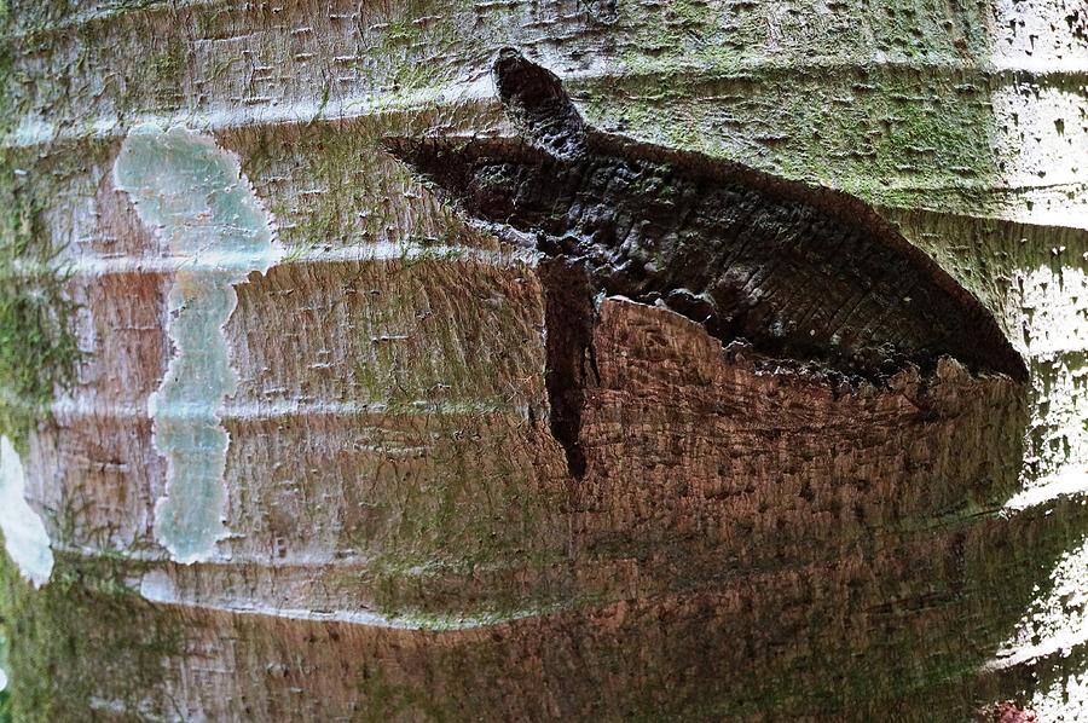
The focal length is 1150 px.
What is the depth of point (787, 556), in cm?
30.8
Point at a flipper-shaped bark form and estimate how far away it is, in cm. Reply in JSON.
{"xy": [710, 238], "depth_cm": 29.8}
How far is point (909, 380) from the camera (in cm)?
30.2
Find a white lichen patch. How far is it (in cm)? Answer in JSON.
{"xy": [197, 312], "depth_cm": 32.1}
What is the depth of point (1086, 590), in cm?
33.7
